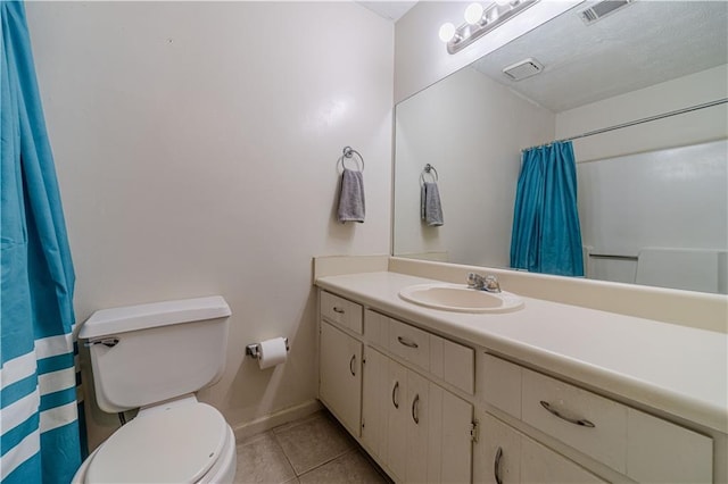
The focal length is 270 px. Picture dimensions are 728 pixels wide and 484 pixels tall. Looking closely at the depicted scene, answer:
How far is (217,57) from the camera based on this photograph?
4.20 ft

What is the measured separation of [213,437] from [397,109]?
75.9 inches

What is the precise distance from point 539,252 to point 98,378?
173 cm

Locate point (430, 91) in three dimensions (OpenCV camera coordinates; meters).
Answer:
(0.40, -0.91, 1.66)

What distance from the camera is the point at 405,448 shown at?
1.00 meters

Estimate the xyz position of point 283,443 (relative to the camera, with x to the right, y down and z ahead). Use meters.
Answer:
(-0.40, 1.02, 1.38)

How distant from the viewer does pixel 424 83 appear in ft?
5.44

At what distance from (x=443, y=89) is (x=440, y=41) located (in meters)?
0.25

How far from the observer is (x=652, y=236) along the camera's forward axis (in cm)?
88

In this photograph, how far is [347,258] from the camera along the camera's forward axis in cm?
167

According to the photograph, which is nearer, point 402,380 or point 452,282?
point 402,380

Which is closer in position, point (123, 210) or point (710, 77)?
point (710, 77)

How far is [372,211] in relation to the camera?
5.80ft

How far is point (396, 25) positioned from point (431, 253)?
1.55m

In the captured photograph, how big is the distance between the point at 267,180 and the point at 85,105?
0.71 m

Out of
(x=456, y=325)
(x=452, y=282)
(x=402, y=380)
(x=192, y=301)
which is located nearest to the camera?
(x=456, y=325)

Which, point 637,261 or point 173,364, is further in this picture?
point 173,364

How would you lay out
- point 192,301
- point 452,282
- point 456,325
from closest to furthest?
point 456,325, point 192,301, point 452,282

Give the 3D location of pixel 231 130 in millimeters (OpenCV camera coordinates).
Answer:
(-638, -540, 1317)

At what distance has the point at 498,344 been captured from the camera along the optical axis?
0.68 m

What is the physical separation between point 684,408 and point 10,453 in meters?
1.45

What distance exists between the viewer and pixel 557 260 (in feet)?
3.59

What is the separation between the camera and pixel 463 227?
1.53m
